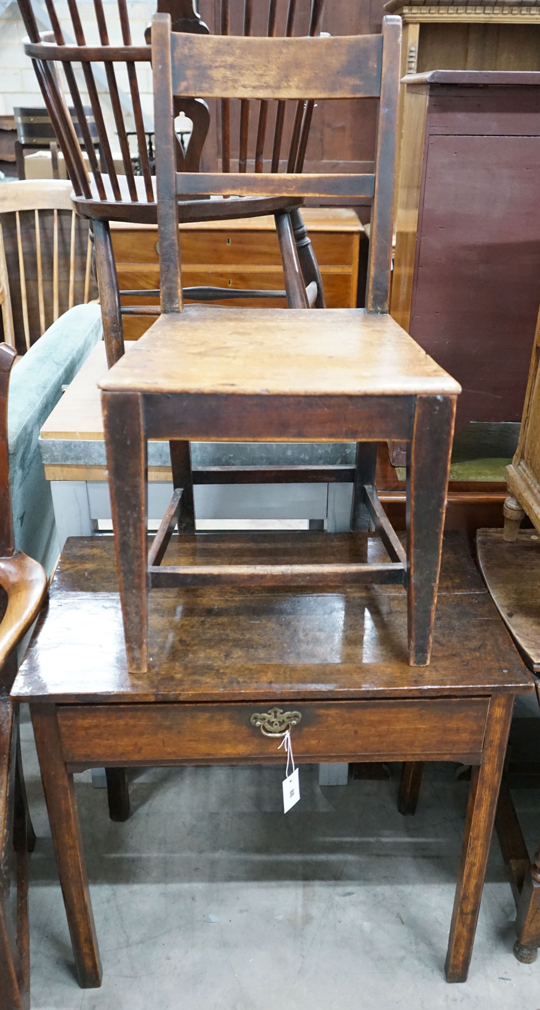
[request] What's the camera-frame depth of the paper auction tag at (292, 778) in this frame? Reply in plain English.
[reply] The paper auction tag at (292, 778) is at a depth of 1.54 m.
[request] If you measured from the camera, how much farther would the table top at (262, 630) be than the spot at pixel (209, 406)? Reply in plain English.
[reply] How much farther the table top at (262, 630) is than the spot at pixel (209, 406) from the camera: 0.21 m.
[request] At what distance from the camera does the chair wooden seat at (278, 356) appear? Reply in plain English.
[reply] The range from the camera to the chair wooden seat at (278, 356) is 1.46 m.
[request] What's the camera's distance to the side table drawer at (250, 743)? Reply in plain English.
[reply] The side table drawer at (250, 743) appears at a camera distance of 1.49 m.
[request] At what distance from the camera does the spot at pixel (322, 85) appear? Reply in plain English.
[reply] From the lens, the spot at pixel (322, 85) is about 1.65 m away.
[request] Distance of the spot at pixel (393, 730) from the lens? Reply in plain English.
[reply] The camera sees the spot at pixel (393, 730) at a depth of 1.49 m.
